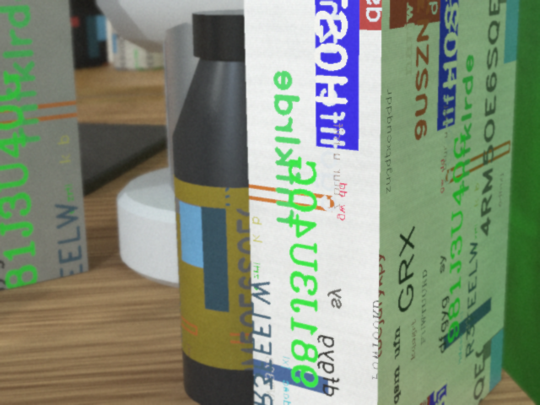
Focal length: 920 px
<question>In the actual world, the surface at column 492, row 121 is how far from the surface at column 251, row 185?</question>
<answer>~82 mm</answer>
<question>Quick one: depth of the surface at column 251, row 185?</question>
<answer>~238 mm</answer>
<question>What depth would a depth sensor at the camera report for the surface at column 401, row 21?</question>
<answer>~216 mm</answer>
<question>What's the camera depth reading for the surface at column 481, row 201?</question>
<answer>~275 mm</answer>
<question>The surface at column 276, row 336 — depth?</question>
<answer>~245 mm</answer>
